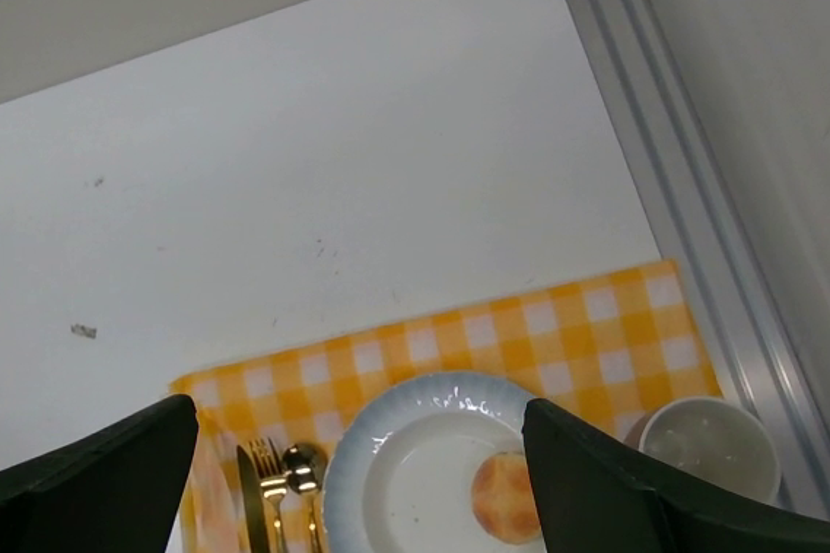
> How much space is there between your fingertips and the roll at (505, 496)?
The fingertips are 11.8 inches from the roll at (505, 496).
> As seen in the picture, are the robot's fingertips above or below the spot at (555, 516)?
The robot's fingertips appear above the spot at (555, 516) in the picture.
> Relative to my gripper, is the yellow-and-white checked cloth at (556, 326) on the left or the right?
Right!
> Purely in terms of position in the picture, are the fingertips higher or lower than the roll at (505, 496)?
In the picture, the fingertips appear higher than the roll at (505, 496).
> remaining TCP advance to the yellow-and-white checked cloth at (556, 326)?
It's 9.1 inches.
